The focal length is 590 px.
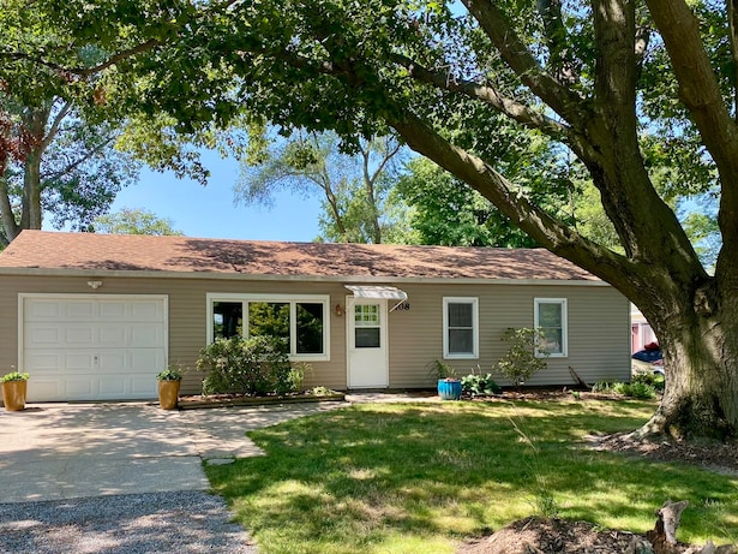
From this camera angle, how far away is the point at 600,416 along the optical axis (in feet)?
32.8

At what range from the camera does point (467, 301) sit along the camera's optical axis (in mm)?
13645

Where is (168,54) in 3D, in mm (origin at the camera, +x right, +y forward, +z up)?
(-2538, 7452, 2811)

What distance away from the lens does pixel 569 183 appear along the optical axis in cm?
907

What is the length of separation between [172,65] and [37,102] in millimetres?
3885

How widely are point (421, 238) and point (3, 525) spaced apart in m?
22.5

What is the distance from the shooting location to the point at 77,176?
83.4ft

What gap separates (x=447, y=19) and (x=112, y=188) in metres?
20.9

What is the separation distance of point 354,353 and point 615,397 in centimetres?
577

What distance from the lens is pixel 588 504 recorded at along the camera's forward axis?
4845mm

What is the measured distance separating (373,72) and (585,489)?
5567mm

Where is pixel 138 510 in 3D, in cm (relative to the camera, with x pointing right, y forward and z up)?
(-189, 483, -191)

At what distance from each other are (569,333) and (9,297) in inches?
475

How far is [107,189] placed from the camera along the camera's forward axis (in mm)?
26051

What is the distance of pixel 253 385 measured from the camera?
1158cm

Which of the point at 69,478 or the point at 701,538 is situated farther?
the point at 69,478

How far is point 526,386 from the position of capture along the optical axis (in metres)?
13.9

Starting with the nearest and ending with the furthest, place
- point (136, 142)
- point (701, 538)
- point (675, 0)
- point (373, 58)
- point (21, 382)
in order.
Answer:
point (701, 538) < point (675, 0) < point (373, 58) < point (21, 382) < point (136, 142)

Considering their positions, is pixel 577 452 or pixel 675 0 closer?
pixel 675 0

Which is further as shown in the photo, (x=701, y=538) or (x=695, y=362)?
(x=695, y=362)

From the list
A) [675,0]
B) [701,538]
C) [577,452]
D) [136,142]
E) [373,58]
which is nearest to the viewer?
[701,538]

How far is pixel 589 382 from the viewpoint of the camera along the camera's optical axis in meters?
14.4

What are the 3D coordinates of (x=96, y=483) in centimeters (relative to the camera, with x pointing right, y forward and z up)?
(-263, 568, -199)
